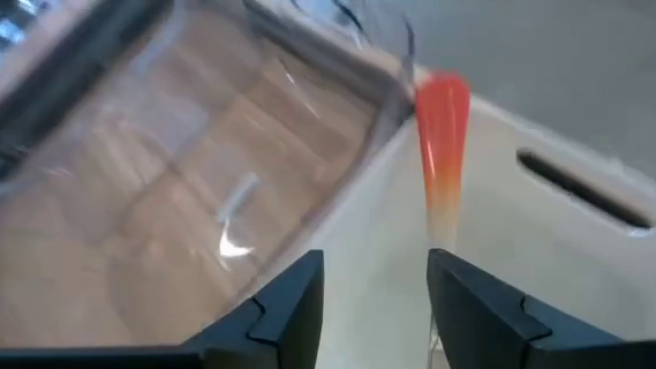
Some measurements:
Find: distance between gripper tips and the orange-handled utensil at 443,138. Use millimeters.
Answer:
~74 millimeters
